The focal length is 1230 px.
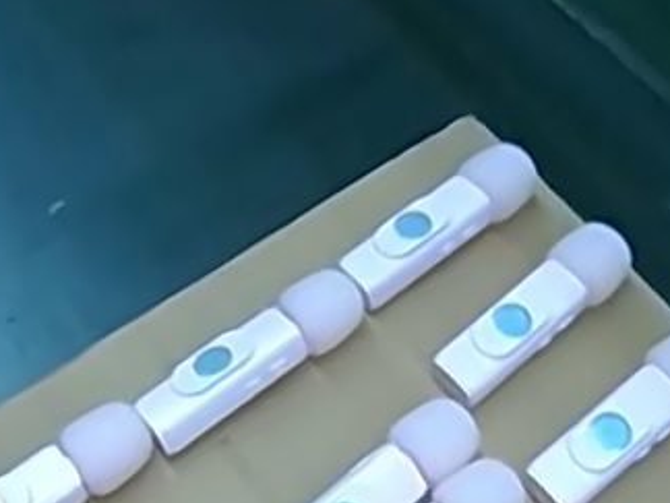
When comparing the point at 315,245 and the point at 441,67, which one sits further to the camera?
the point at 441,67

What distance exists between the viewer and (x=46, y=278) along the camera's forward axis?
37.0cm

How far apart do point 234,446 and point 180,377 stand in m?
0.02

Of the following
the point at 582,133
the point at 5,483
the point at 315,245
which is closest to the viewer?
the point at 5,483

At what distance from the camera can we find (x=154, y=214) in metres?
0.38

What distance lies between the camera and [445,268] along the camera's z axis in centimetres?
34.7

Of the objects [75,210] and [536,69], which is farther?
[536,69]

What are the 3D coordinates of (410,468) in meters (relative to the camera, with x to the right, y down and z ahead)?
(0.019, 0.053, 0.307)

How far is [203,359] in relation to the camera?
0.32 metres

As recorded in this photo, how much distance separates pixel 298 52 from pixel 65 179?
89 mm

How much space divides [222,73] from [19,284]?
0.10m

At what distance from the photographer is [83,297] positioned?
0.37m

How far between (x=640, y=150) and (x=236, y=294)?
0.485 ft

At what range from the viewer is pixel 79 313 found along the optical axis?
0.37 meters

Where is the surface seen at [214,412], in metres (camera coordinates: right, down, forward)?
(-0.031, 0.041, 0.316)

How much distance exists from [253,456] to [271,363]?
25 mm

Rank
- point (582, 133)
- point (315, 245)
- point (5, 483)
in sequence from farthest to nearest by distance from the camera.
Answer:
point (582, 133) → point (315, 245) → point (5, 483)

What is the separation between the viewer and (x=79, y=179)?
0.39 meters

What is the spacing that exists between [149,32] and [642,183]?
171mm

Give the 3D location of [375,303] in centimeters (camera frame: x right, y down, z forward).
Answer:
(1.1, 1.4, 33.6)

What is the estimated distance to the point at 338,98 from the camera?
39.8 centimetres

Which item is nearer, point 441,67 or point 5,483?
point 5,483

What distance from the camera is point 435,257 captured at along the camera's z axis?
34.1cm
